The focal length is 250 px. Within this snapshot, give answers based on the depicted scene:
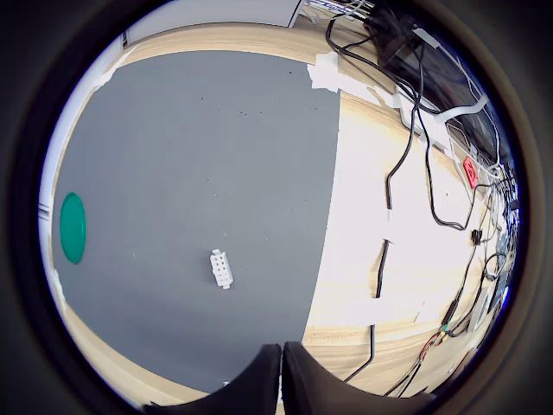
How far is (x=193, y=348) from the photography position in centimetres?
17.6

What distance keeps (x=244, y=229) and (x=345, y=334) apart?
13.9cm

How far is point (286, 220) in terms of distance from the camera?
20.4cm

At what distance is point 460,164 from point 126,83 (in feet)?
1.726

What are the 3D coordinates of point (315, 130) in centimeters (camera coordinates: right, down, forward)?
(3.5, -7.9, 22.0)

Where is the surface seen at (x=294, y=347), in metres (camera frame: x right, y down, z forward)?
(0.005, 0.043, 0.068)

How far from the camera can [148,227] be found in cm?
18.4

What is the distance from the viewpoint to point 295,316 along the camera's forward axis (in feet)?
0.643

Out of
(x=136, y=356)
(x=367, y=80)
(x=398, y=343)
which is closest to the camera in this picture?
(x=136, y=356)

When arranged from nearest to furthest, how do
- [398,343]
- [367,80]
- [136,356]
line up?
[136,356] < [398,343] < [367,80]

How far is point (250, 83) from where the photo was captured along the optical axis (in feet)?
0.707

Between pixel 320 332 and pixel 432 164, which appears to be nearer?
pixel 320 332

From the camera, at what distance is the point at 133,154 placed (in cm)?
18.7

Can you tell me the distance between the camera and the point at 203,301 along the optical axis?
0.607 feet

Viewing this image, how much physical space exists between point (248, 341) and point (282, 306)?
4.6 cm

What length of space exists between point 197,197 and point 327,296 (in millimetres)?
140

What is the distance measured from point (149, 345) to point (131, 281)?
0.072 m

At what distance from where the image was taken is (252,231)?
0.652ft

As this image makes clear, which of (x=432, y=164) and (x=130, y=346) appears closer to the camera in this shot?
(x=130, y=346)

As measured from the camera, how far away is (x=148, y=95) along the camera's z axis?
195 millimetres

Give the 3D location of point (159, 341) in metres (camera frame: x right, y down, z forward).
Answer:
(-0.117, 0.123, 0.170)

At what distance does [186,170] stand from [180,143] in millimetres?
28
